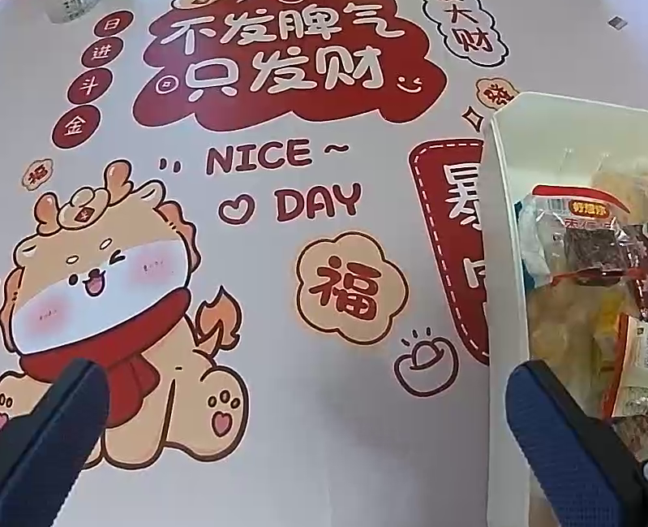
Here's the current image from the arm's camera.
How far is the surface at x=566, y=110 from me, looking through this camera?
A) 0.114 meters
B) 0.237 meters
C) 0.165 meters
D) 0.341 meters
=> D)
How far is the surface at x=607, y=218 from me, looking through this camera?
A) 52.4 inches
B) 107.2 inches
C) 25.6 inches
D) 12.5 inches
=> D)
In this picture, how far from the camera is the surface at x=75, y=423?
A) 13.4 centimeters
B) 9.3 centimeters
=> B)
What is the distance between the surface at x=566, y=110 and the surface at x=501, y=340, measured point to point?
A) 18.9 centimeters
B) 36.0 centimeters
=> A)
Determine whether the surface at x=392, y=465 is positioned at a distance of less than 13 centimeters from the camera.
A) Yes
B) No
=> B)
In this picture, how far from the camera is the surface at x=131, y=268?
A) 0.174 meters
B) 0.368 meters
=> B)
